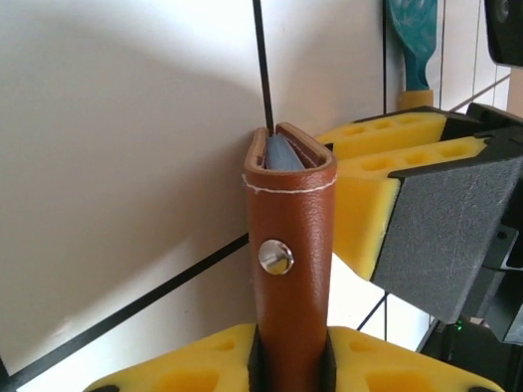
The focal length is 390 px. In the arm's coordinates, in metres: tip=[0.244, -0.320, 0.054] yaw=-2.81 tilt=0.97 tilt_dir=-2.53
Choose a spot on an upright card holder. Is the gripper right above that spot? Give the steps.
Upright card holder: pixel (289, 278)
Going straight down, the gripper lands at: (171, 293)
Error right in the image ≈ -0.015 m (measured parallel to the ground, though from here the point appears right of the landing spot)
Error up in the image ≈ 0.024 m
Image right, in the arm's axes = (cos(yaw), sin(yaw)) = (cos(-2.81), sin(-2.81)) = (-0.946, -0.326)
Image up, in the arm's axes = (-sin(yaw), cos(yaw)) = (0.326, -0.946)
Move = error right × image right + error up × image up = -0.015 × (-0.946, -0.326) + 0.024 × (0.326, -0.946) = (0.022, -0.018) m
Target = tip + move = (0.244, -0.320) + (0.022, -0.018) = (0.266, -0.338) m
Length of the move = √(0.022² + (-0.018)²) = 0.028 m
Lined up (within 0.02 m)? 0.028 ≥ 0.02, so no
